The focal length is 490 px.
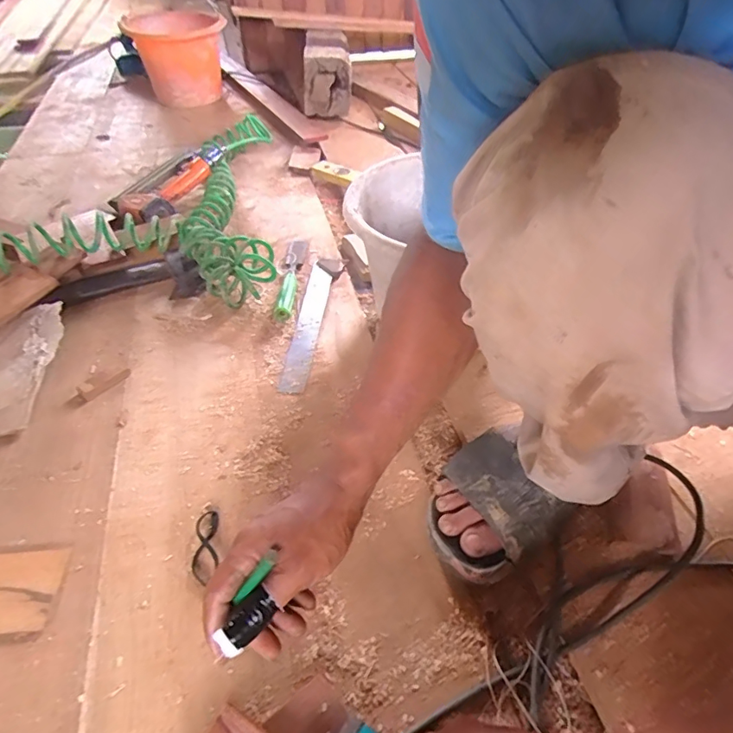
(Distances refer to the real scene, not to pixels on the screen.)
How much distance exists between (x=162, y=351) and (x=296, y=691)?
1.525ft

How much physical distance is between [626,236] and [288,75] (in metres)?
1.66

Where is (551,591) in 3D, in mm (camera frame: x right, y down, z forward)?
(175, 213, 463)

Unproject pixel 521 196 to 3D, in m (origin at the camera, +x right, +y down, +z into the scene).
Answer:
(0.059, -0.065, 0.187)

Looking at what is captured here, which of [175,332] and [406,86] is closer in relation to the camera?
[175,332]

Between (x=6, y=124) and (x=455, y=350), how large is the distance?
1.32m

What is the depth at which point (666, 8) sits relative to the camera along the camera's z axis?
0.18 meters

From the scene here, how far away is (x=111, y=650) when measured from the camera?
1.396 ft

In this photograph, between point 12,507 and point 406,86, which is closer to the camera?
point 12,507

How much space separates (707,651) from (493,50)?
0.51 meters

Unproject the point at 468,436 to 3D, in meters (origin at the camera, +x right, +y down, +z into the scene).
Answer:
(0.125, 0.086, 0.598)

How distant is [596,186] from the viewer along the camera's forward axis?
0.558 ft

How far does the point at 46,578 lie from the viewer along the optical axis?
1.513ft

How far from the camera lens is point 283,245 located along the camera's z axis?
890 millimetres

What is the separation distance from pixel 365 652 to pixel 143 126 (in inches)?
51.83

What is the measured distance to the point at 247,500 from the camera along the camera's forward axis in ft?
1.75

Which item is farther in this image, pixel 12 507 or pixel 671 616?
pixel 12 507

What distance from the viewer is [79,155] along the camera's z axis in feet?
3.57

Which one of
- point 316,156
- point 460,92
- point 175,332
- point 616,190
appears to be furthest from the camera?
point 316,156

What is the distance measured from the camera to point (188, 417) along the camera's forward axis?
2.010ft

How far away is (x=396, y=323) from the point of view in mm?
406

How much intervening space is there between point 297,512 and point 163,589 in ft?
0.66

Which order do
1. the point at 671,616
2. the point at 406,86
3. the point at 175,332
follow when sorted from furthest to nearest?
the point at 406,86, the point at 175,332, the point at 671,616
